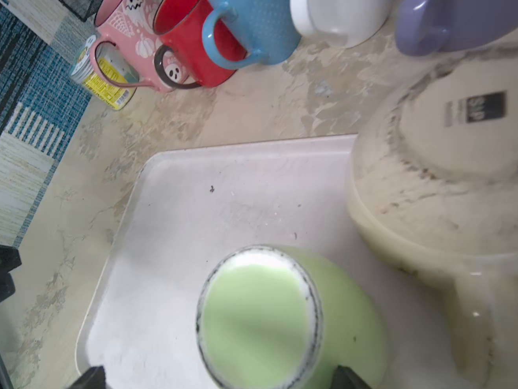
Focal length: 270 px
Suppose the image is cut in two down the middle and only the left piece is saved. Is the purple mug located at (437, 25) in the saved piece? no
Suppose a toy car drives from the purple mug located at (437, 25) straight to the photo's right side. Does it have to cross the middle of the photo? no
